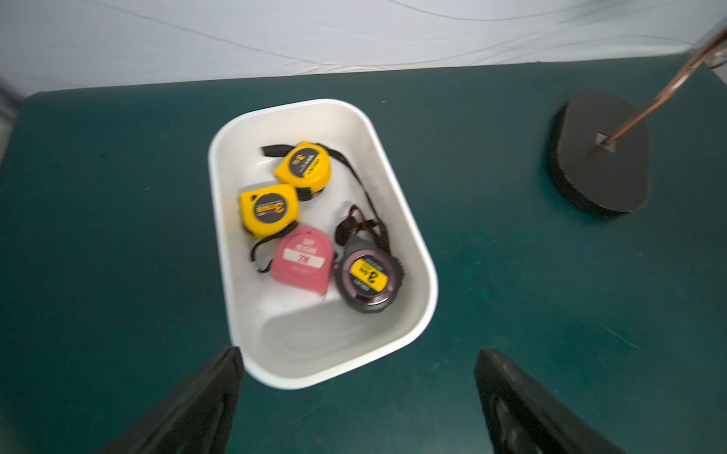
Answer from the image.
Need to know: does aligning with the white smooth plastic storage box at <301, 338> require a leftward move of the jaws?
yes
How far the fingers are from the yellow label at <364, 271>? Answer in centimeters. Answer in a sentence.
The distance from the fingertips to the yellow label at <364, 271> is 14.2 cm.
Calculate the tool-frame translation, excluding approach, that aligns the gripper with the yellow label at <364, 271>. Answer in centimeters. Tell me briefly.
The gripper should go 0.5 cm right and 5.9 cm down.
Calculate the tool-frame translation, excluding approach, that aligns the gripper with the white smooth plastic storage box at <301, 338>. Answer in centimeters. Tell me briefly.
Shift 5.5 cm left and 11.4 cm down.
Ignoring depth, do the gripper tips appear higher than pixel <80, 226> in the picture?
No.
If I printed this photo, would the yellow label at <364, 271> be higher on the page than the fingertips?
Yes.
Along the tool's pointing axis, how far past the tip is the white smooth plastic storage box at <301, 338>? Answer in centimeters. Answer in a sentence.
Only counting the approach direction, the white smooth plastic storage box at <301, 338> is forward of the fingertip plane by 10.6 cm.
